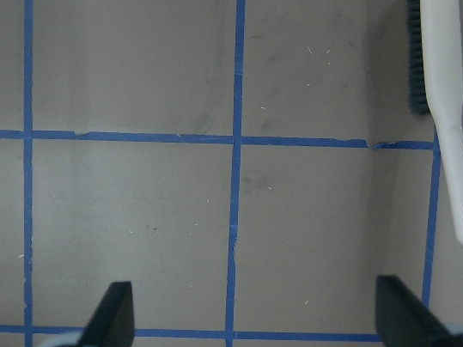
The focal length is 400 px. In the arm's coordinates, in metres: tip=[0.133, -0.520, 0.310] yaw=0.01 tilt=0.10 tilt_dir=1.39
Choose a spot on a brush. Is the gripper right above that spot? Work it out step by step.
Brush: at (447, 100)
Where the gripper would land: (230, 190)
Offset right in the image ≈ 0.225 m
Offset up in the image ≈ 0.094 m
Image right, in the arm's axes = (cos(yaw), sin(yaw)) = (cos(0.01), sin(0.01)) = (1.000, 0.010)
Image up, in the arm's axes = (-sin(yaw), cos(yaw)) = (-0.010, 1.000)
Move = offset right × image right + offset up × image up = 0.225 × (1.000, 0.010) + 0.094 × (-0.010, 1.000) = (0.224, 0.096) m
Goal = tip + move = (0.133, -0.520) + (0.224, 0.096) = (0.357, -0.424) m
Length of the move = √(0.224² + 0.096²) = 0.244 m
Lined up (within 0.02 m)? 0.244 ≥ 0.02, so no
